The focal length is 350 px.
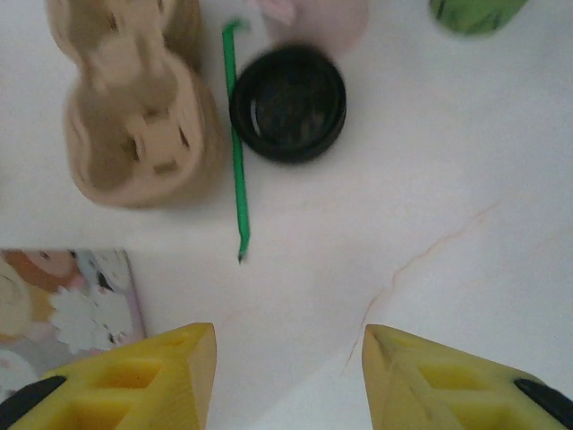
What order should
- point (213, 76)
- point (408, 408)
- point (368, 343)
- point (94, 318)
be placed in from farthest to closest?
point (213, 76) → point (94, 318) → point (368, 343) → point (408, 408)

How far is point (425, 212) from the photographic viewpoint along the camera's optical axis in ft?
0.909

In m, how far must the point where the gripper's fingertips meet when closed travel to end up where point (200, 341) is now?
0.026

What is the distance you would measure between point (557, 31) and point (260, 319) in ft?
1.077

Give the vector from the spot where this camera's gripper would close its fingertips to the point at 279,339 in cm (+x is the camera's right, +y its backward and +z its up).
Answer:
(-0.5, -19.4, -6.8)

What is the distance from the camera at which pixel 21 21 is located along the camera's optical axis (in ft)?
1.243

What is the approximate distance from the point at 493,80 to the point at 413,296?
7.22 inches

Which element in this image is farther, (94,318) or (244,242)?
(244,242)

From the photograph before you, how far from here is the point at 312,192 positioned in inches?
11.66

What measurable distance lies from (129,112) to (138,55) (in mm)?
50

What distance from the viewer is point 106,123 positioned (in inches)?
10.91

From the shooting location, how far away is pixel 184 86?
0.237 metres

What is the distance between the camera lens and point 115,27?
297 millimetres

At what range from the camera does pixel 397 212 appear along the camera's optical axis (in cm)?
28.1

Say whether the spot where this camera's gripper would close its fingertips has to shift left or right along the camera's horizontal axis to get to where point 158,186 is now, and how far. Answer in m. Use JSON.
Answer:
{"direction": "left", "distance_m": 0.087}

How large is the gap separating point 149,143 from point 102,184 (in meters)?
0.053

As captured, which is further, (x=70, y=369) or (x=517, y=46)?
(x=517, y=46)

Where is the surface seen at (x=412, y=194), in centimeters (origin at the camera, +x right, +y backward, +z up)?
(10.2, -28.1, 1.6)

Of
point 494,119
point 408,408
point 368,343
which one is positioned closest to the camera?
point 408,408

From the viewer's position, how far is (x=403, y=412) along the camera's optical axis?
6.5 centimetres

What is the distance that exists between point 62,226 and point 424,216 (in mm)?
333

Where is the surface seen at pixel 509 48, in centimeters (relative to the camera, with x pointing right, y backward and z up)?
(18.0, -27.9, 13.3)

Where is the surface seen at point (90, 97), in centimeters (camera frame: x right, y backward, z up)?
(-14.5, -26.1, 8.8)

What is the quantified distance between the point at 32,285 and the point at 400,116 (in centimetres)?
29.0

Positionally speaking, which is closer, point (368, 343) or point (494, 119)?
point (368, 343)

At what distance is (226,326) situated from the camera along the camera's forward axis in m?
0.297

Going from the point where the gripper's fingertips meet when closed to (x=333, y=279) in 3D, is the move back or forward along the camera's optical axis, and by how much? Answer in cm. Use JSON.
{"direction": "forward", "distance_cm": 19.1}
